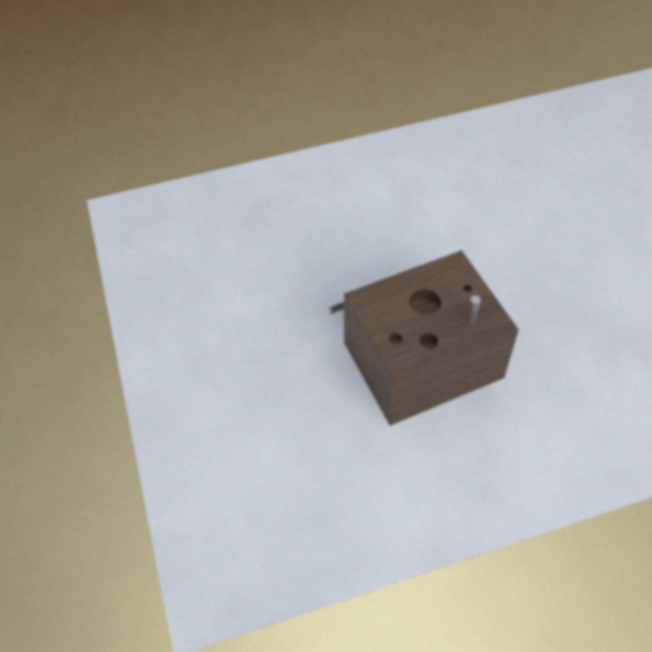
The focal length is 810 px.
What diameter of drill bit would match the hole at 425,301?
about 2.0 centimetres

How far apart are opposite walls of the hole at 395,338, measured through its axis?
about 0.9 centimetres

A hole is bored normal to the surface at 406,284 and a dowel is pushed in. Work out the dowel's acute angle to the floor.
about 89 deg

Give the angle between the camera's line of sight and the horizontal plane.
about 55 deg

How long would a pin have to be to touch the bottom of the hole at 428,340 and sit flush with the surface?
about 1.1 centimetres

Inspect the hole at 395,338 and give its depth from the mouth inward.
about 0.7 centimetres

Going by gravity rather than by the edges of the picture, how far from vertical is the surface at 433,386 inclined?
about 0 deg

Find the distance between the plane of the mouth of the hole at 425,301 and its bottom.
about 1.1 centimetres

